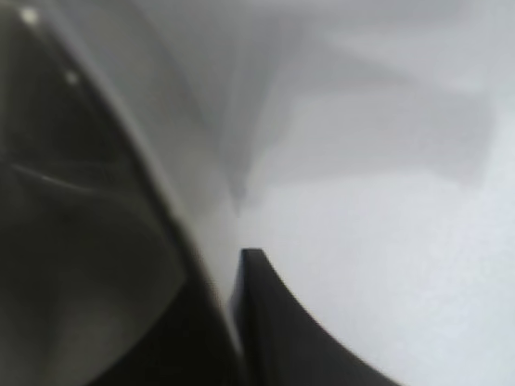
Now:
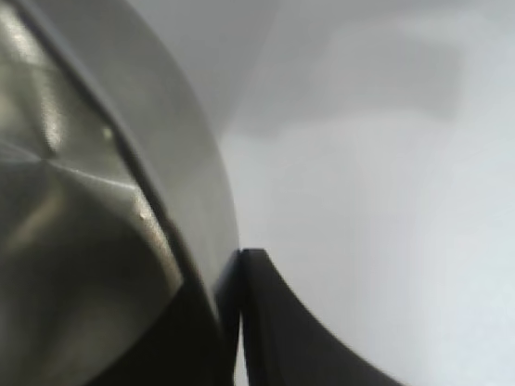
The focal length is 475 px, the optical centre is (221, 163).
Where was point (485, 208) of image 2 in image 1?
[297, 194]
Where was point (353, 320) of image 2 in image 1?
hidden
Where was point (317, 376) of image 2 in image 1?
on the gripper
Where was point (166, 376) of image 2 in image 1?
on the gripper
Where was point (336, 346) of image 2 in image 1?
on the gripper
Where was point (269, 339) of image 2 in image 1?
on the gripper
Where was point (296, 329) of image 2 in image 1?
on the gripper
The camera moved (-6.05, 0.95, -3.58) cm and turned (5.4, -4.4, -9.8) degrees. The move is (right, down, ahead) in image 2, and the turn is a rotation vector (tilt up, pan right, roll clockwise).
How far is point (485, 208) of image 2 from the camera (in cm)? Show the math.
Match in image 1: (297, 194)
Lens distortion: small
Without the rotation = (297, 194) rotated by (-5.4, 4.4, 9.8) degrees = (325, 256)
Shift in x = 325 - 485 = -160 px
Pixels from centre = 325 - 221 = 104 px
Depth = (focal length · move right - pixels from centre · move ahead) / shift = (475 · (-6.05) - 104 · (-3.58)) / (-160) = (-2873.75 - (-372.32)) / (-160) = -2501.43 / (-160) = 15.6 cm
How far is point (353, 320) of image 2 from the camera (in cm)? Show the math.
Match in image 1: hidden, so can't triangulate
Depth by eye ≈ 18.0 cm
